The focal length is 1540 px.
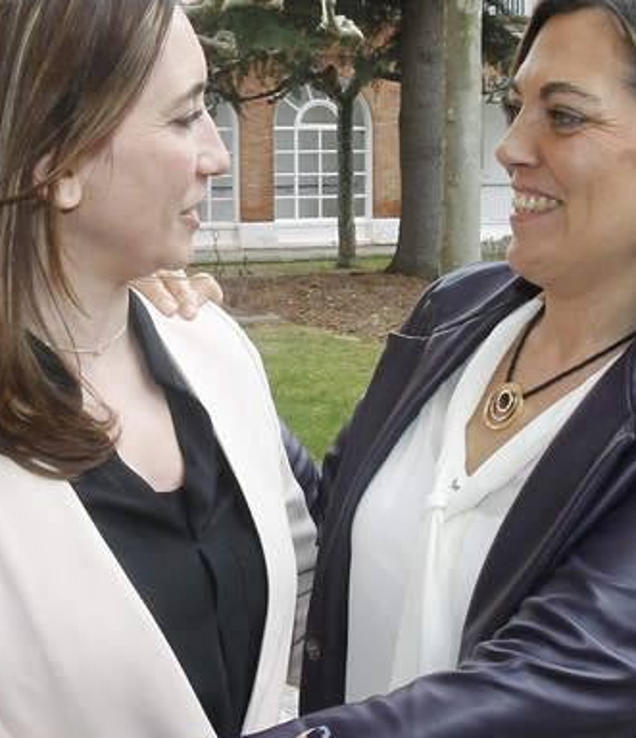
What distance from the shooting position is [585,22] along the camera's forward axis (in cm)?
186

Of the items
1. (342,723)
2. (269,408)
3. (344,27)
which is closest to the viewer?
(342,723)

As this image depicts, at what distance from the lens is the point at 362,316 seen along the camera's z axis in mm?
17271

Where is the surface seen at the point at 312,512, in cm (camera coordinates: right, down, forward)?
(-1, 21, 223)

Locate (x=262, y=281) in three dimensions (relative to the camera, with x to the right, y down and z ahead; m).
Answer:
(-0.76, -1.18, 20.97)

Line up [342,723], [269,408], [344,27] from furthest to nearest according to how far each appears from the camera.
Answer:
[344,27] > [269,408] > [342,723]

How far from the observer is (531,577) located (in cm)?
170

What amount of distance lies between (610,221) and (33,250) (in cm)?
70

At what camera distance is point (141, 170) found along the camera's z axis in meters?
1.63

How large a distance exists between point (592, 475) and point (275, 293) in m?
17.9

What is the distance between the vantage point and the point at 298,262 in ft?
95.5

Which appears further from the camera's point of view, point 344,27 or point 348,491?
point 344,27

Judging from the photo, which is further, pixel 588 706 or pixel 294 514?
pixel 294 514

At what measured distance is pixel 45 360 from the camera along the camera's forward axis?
166 centimetres

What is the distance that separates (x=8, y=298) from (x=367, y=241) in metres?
33.3

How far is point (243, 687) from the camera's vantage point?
68.7 inches

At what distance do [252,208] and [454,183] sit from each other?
954 inches

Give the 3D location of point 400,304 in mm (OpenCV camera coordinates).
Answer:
(967, -753, 18215)

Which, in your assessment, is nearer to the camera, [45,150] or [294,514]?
[45,150]

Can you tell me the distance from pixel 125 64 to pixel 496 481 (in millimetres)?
666

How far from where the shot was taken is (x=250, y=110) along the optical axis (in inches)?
1361

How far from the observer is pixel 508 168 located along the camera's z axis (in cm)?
201

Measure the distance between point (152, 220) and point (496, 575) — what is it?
1.82 feet
